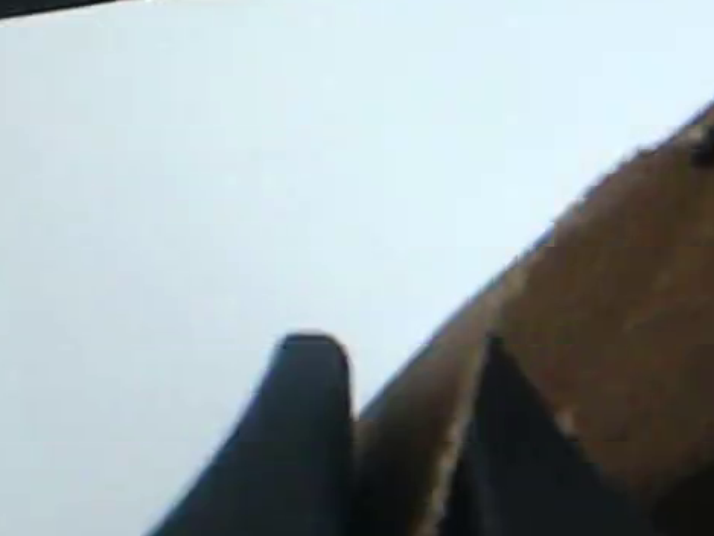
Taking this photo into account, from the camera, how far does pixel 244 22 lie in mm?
502

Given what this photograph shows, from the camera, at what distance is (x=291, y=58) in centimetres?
50.0

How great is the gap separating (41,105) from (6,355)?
0.095m

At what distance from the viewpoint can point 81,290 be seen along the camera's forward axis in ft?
1.355

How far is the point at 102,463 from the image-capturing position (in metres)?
0.385

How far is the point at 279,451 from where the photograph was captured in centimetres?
9.5

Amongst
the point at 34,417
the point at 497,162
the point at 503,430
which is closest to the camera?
the point at 503,430

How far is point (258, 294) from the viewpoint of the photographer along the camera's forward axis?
0.435 m

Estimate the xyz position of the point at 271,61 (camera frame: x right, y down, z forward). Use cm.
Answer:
(-3.1, -7.5, 49.6)

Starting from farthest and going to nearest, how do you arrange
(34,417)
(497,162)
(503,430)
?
(497,162)
(34,417)
(503,430)

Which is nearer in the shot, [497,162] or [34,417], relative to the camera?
[34,417]

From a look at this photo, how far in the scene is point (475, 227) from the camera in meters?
0.482

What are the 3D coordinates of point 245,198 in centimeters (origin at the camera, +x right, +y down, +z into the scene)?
(-3.7, -2.3, 45.5)

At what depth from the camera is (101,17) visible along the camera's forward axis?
1.575 ft

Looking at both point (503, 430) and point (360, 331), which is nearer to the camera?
point (503, 430)

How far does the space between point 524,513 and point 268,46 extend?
0.425 meters

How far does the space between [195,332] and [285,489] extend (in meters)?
0.331

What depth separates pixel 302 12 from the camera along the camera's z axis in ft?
1.696

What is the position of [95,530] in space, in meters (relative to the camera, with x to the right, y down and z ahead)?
(-0.069, 0.068, 0.373)

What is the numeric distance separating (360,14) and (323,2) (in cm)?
1.5

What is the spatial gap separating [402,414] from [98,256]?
12.95 inches

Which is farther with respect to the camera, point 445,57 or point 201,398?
point 445,57

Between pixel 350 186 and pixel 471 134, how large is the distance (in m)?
0.060
